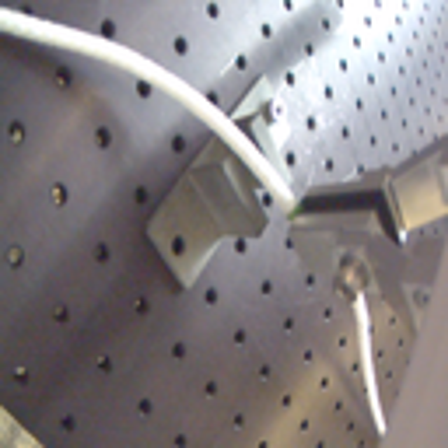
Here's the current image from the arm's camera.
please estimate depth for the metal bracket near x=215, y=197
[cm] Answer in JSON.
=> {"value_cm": 15.8}
